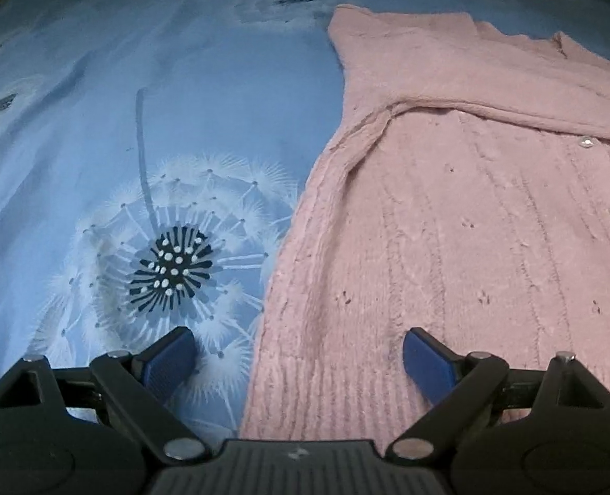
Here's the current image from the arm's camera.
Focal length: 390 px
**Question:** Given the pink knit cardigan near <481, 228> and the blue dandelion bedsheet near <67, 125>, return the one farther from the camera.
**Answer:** The blue dandelion bedsheet.

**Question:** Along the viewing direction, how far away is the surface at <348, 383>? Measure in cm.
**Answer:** ~14.7 centimeters.

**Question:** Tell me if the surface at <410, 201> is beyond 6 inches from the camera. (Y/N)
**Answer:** Y.

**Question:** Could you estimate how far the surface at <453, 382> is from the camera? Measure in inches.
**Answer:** ~3.9 inches.

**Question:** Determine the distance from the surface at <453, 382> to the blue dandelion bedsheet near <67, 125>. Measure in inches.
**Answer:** ~14.2 inches.

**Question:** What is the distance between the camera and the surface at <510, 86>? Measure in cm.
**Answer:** ~26.9 centimeters.

